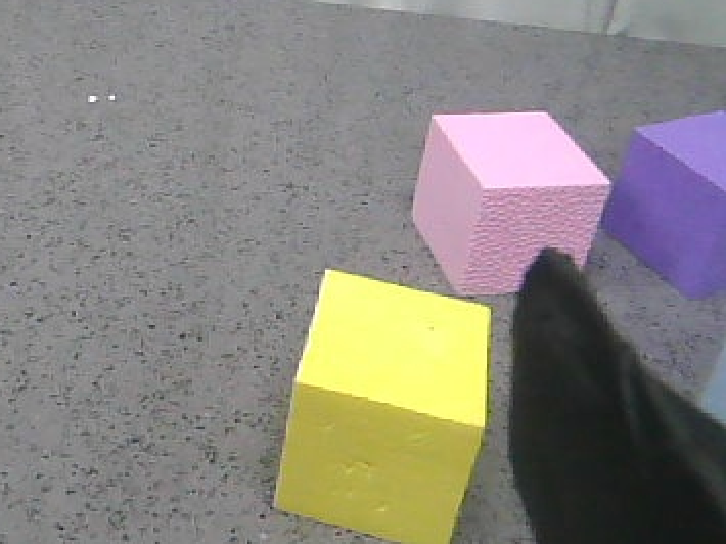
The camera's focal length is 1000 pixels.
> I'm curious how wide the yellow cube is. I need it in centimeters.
About 5.8cm
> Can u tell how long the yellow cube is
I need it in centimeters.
About 8.3cm
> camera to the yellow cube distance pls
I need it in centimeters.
About 31.4cm
